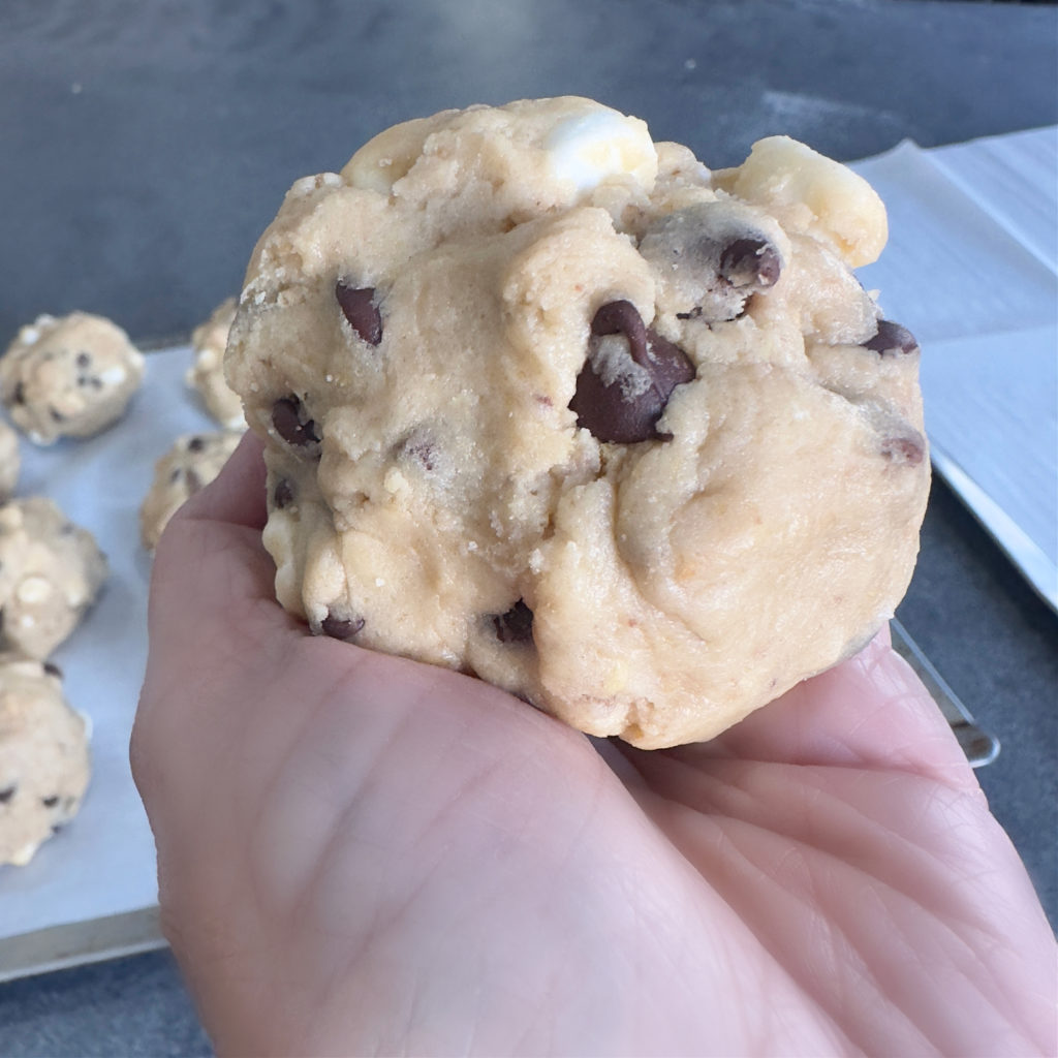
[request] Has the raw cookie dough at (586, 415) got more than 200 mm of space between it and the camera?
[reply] No.
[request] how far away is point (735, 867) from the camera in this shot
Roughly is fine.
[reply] 168 mm.
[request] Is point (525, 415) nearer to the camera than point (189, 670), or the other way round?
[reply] Point (525, 415).
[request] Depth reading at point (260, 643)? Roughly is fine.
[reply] 162 mm.
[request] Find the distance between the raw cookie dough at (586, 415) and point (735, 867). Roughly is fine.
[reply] 57 mm.
